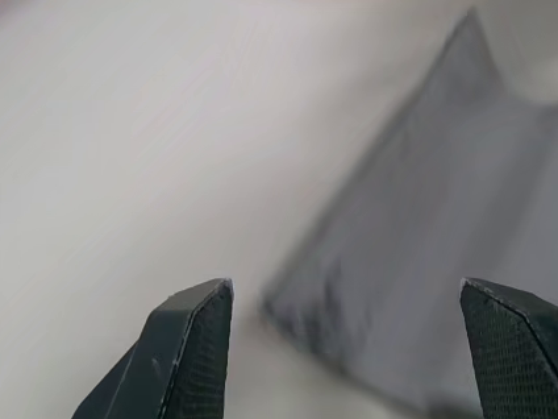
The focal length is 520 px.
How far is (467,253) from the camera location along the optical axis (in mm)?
188

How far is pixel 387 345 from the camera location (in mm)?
175

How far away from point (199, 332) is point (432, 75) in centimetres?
20.3

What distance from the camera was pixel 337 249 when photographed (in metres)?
0.203

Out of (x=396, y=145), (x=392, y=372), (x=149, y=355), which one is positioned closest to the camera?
(x=149, y=355)

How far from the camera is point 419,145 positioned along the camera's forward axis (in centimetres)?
22.3

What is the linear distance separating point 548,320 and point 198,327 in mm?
51

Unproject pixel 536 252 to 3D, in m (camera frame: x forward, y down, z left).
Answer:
(0.180, 0.015, -0.092)

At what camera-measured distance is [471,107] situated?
8.95 inches

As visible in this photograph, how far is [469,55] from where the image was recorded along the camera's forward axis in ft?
0.801

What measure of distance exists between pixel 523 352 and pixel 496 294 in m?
0.015

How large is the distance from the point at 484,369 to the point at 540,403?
2.4cm

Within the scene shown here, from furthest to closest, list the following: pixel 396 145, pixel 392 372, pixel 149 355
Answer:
pixel 396 145
pixel 392 372
pixel 149 355

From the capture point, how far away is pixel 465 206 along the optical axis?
0.657ft

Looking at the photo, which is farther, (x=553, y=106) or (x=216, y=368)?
(x=553, y=106)

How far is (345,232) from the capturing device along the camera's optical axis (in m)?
0.207

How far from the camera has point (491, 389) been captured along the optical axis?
0.283ft

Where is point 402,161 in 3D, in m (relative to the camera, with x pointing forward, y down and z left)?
(0.220, -0.020, -0.052)

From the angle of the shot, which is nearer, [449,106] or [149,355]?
[149,355]

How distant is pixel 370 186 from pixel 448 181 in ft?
0.103

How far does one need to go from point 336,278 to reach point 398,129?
77mm

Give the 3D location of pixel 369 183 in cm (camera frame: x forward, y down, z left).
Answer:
(21.8, -1.0, -3.8)

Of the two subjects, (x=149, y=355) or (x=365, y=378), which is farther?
(x=365, y=378)
